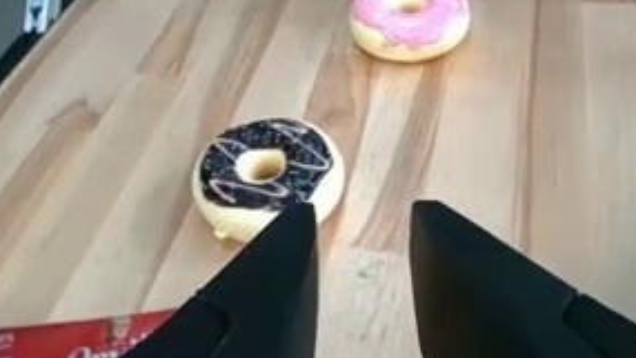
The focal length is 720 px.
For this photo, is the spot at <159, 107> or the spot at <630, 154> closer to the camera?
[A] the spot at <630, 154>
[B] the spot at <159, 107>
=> [A]
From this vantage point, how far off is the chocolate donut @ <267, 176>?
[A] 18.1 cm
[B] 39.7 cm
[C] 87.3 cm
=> [B]
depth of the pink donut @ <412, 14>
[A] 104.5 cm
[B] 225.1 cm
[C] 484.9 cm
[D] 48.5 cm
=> [D]
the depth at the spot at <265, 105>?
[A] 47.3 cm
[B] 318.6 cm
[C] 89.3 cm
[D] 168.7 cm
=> [A]
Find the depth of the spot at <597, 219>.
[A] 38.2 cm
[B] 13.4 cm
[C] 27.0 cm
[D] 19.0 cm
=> [A]
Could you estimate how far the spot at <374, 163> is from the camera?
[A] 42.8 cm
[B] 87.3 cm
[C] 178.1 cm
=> [A]
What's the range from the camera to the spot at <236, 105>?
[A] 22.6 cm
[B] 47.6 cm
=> [B]
